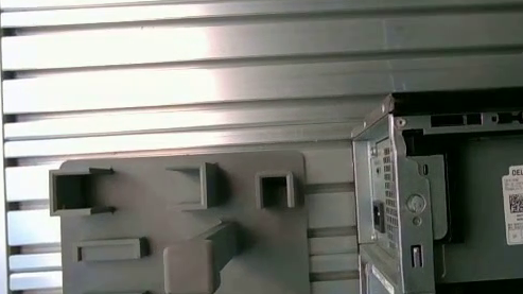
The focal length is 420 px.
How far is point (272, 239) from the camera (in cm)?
37.5
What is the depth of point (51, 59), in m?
0.384
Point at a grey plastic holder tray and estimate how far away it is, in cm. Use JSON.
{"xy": [185, 247], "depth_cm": 23.6}
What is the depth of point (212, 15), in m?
0.387
